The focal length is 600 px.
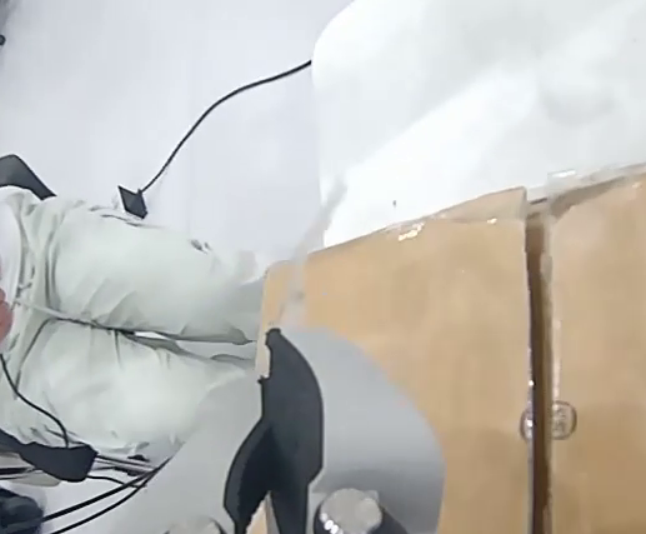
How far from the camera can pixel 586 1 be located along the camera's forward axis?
0.382 metres

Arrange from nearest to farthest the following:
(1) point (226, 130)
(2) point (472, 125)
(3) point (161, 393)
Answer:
(2) point (472, 125)
(3) point (161, 393)
(1) point (226, 130)

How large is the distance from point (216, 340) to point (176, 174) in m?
1.015

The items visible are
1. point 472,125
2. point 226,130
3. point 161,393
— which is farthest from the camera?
point 226,130

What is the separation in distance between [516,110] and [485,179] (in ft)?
0.148

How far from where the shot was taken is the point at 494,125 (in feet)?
1.309

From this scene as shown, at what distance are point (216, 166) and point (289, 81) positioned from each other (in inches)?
11.33

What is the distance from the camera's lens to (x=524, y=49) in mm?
401

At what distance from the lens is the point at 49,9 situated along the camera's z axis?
2961 millimetres

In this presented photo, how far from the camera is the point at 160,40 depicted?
207.8 centimetres

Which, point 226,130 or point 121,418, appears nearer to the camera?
point 121,418

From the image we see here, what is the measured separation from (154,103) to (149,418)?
1.431m

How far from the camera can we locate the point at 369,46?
0.503 metres

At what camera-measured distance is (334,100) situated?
0.515 metres

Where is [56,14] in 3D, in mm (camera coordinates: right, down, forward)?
(-1254, -1168, 2872)

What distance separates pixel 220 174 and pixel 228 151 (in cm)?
6.2

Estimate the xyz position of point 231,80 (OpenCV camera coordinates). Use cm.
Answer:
(-26.4, -50.1, 170.6)

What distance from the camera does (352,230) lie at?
1.495 ft

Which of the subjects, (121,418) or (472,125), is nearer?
(472,125)

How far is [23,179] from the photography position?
3.219 feet

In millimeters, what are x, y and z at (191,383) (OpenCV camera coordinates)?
(-186, 156, 790)

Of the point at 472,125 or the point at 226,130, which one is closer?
the point at 472,125

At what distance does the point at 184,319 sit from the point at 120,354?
0.354ft
